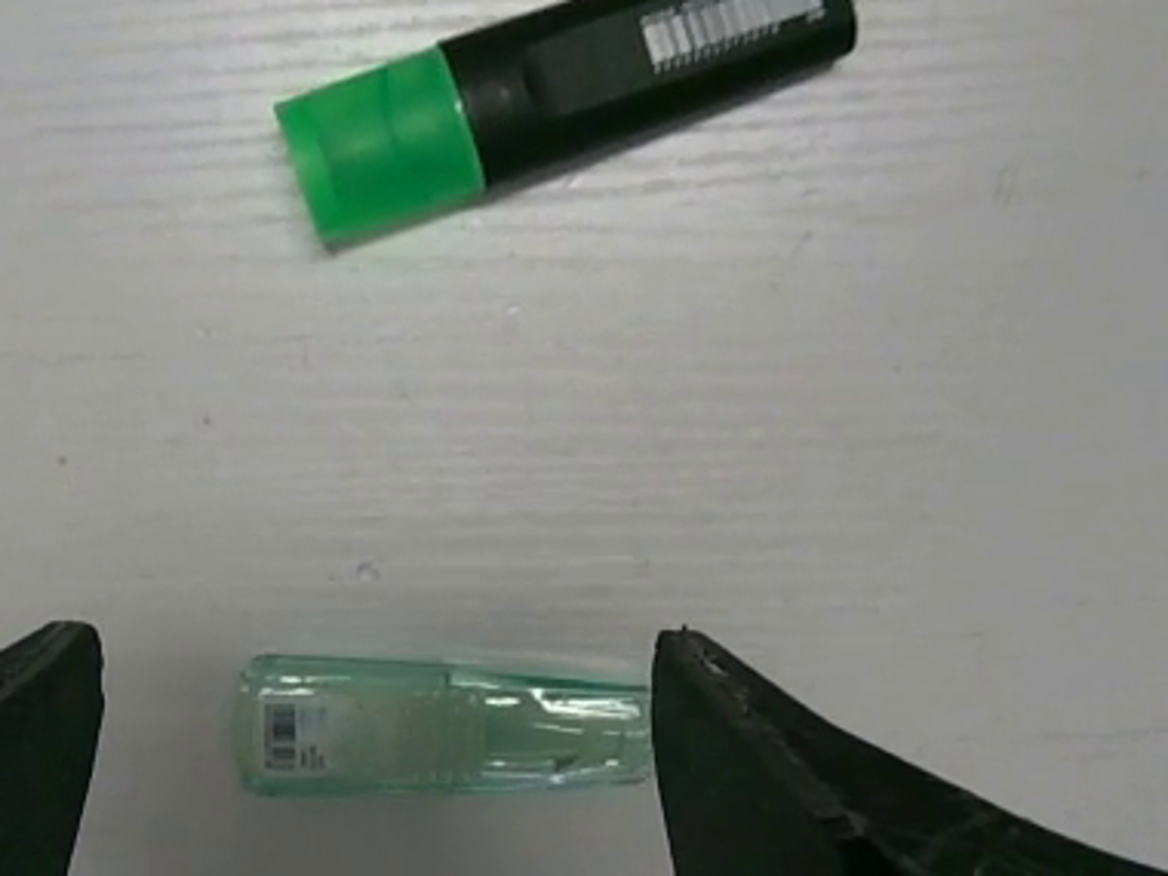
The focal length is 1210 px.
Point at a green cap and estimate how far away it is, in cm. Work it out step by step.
Location: (379, 139)
Endpoints: (300, 175), (466, 120)
Span in pixels = √((466 − 300)² + (175 − 120)²) = 175 px
Actual span ≈ 3.1 cm
Depth = focal length × actual span / span in pixels = 1210 × 3.1 / 175 = 21.4 cm
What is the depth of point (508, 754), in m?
0.23
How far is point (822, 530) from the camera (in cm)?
23.6
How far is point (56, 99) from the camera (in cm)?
22.7
